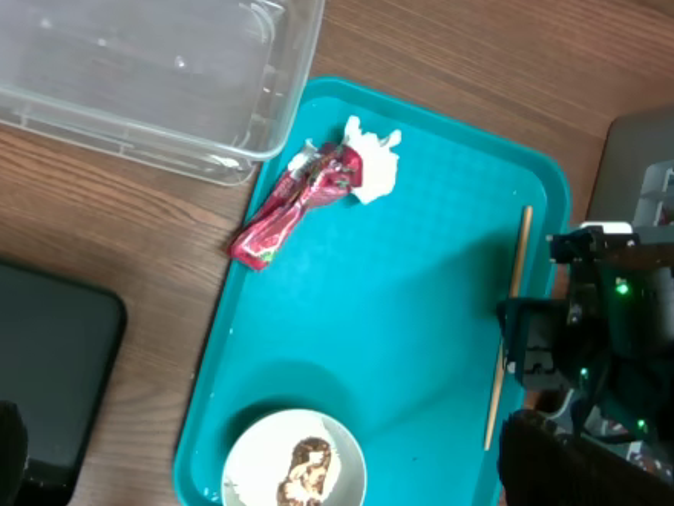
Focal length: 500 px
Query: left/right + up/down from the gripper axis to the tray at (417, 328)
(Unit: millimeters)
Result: right: 146 millimeters, then down: 201 millimeters
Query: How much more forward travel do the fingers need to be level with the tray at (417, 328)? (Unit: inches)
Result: 12.8 inches
